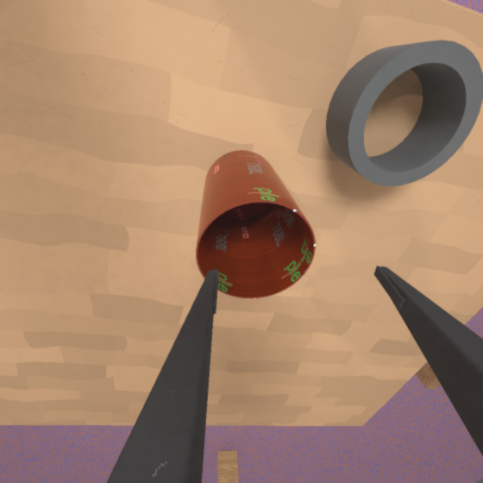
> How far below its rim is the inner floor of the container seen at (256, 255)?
Around 4.5 inches.
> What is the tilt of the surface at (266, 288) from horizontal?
Around 90 deg.
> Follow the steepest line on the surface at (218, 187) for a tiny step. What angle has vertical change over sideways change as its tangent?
Around 89 deg.
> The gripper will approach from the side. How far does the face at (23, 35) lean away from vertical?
Around 90 deg.
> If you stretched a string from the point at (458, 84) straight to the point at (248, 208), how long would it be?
Around 7.5 inches.
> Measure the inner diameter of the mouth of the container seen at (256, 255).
Around 2.9 inches.
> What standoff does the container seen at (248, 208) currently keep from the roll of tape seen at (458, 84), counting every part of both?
Around 2.2 inches.
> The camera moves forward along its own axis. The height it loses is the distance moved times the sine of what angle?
Around 56 deg.
